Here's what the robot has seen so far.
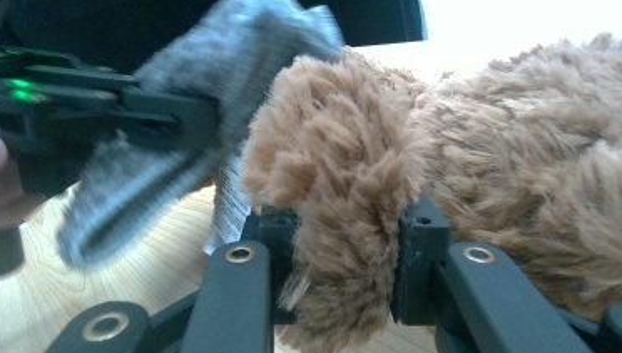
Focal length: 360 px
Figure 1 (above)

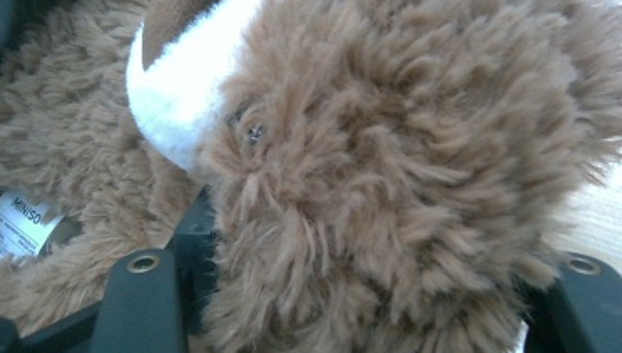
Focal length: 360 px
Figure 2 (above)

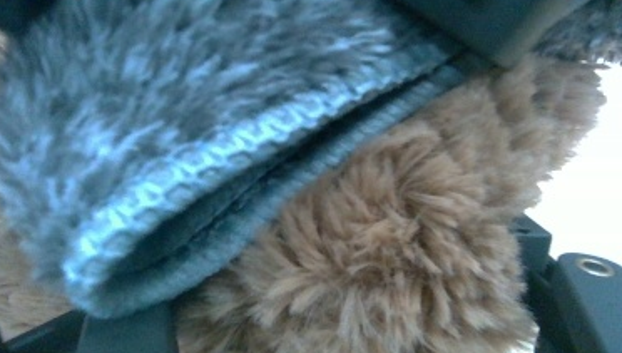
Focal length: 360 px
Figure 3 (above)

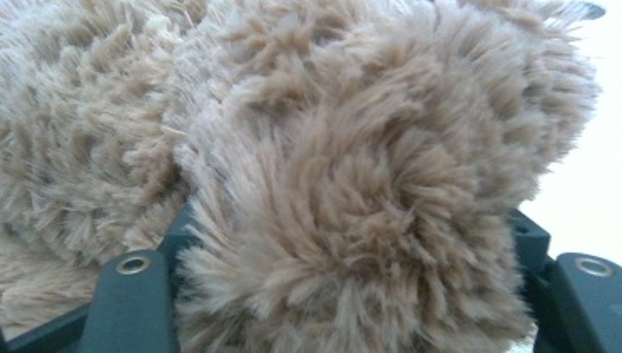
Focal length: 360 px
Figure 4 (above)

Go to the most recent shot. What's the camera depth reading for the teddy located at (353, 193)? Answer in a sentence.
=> The teddy located at (353, 193) appears at a camera distance of 6.9 cm.
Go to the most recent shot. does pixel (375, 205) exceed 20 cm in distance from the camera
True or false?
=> false
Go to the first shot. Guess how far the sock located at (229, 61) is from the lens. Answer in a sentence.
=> The depth of the sock located at (229, 61) is 15.1 cm.
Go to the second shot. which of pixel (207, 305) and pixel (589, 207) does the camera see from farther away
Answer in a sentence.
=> Between pixel (207, 305) and pixel (589, 207), the object deeper in the scene is pixel (589, 207).
